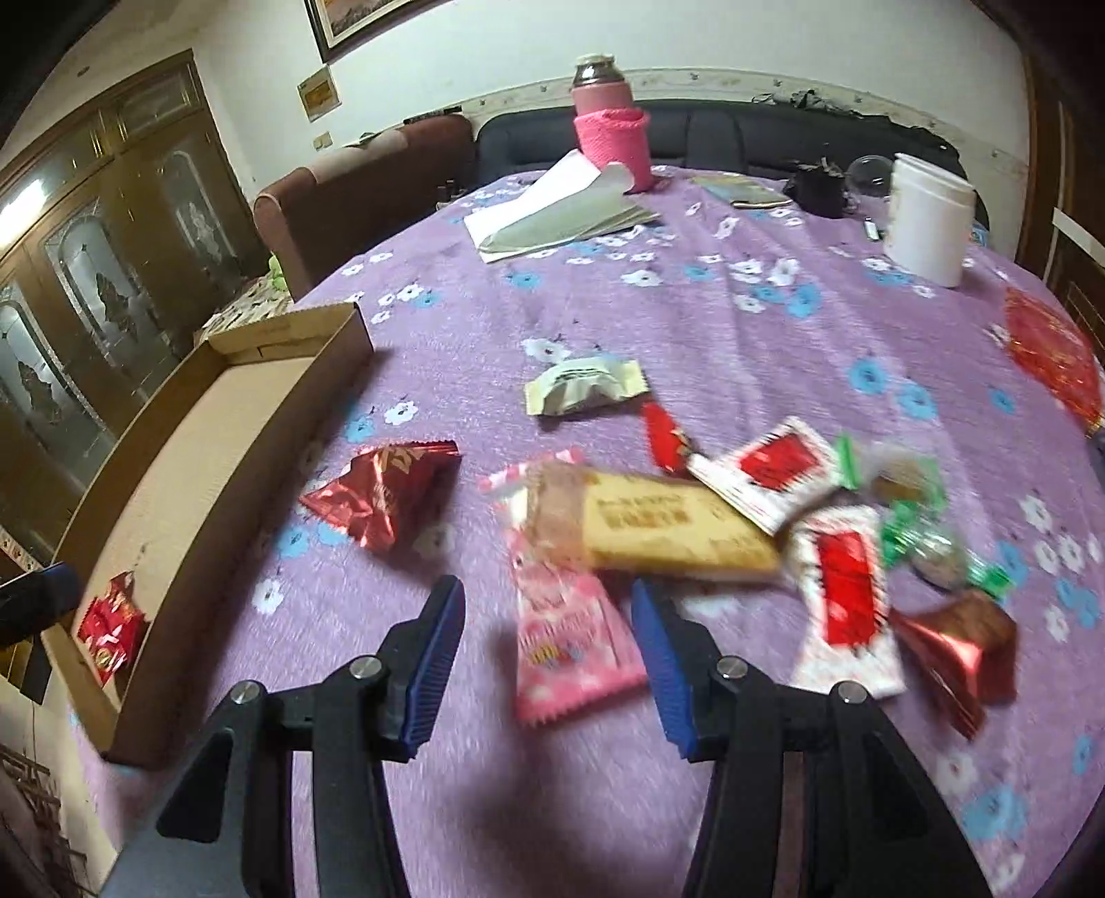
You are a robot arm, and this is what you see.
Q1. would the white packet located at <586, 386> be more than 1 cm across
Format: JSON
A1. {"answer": true}

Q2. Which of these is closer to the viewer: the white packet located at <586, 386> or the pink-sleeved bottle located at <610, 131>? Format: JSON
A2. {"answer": "white packet"}

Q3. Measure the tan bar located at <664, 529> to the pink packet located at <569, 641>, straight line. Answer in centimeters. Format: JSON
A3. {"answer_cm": 4.5}

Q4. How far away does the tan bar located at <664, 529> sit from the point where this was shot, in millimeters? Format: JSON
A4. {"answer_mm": 127}

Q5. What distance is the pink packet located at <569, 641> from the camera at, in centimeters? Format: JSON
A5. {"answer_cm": 11.6}

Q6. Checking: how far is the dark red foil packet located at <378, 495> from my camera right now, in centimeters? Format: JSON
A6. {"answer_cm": 14.3}

